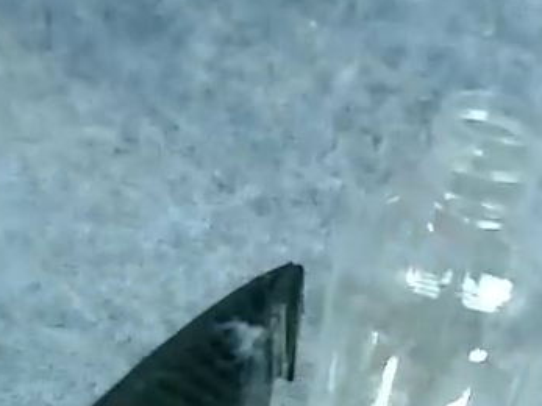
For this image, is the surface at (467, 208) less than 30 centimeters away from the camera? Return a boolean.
True
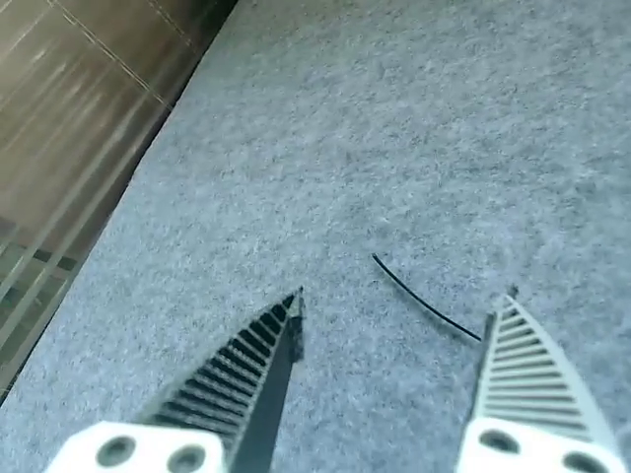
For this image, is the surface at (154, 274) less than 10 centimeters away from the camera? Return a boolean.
False
